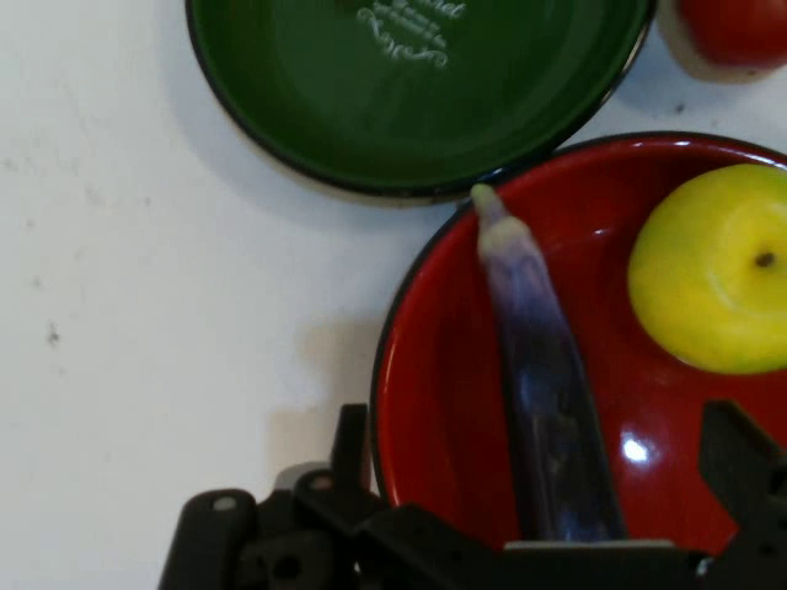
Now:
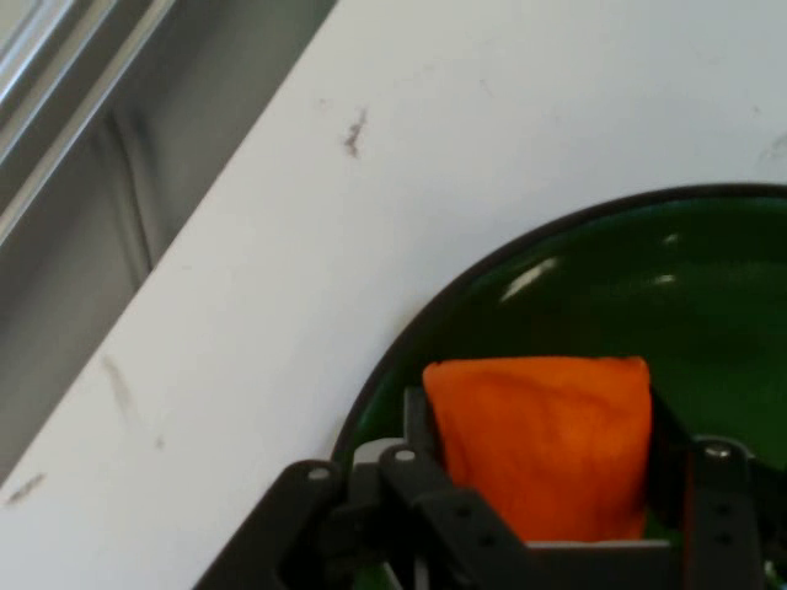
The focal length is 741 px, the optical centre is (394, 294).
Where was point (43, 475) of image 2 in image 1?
out of view
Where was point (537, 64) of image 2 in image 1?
out of view
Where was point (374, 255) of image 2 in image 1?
out of view
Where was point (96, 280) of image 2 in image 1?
out of view
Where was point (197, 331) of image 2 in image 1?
out of view
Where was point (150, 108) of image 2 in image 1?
out of view
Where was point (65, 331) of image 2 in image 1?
out of view
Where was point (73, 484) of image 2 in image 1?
out of view
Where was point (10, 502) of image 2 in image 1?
out of view
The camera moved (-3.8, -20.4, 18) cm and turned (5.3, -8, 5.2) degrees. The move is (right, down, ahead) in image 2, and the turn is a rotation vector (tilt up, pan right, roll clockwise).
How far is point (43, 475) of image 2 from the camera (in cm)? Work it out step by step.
Same point in image 1: out of view, so can't triangulate
Depth by eye ≈ 28.5 cm
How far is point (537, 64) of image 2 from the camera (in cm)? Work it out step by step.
Same point in image 1: out of view, so can't triangulate
Depth by eye ≈ 26.8 cm
